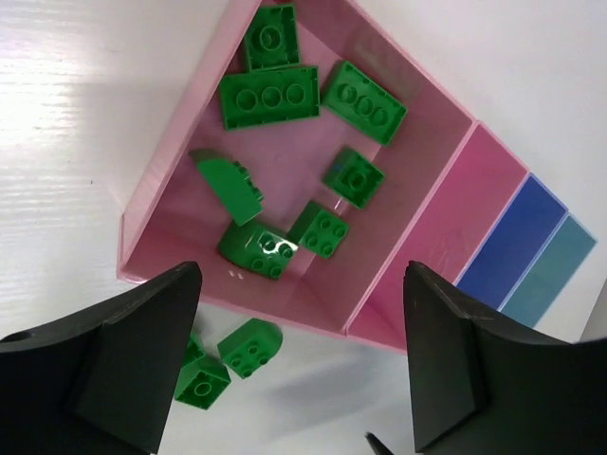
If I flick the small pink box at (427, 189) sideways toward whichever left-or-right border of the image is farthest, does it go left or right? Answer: left
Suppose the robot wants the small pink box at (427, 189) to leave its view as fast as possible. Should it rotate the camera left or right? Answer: left
